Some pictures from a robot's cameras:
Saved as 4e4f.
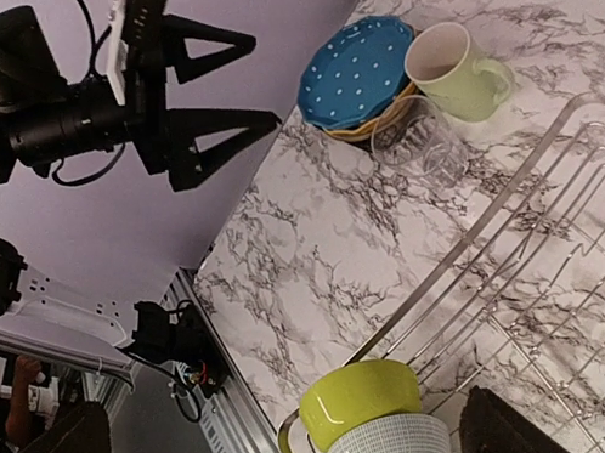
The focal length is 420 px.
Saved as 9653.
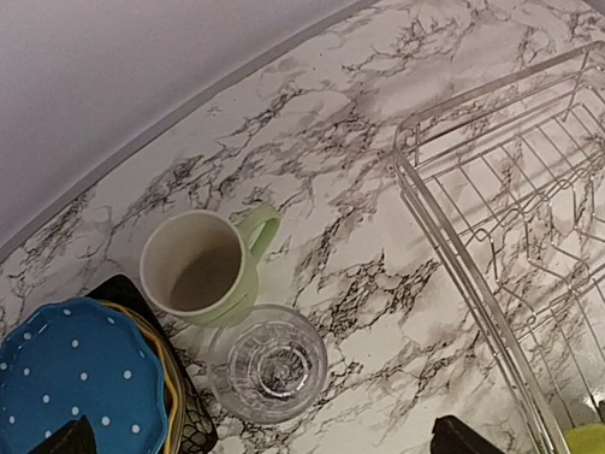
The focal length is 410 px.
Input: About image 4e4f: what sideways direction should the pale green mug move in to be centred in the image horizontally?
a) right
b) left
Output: b
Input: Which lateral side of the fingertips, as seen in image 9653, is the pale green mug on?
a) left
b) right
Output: a
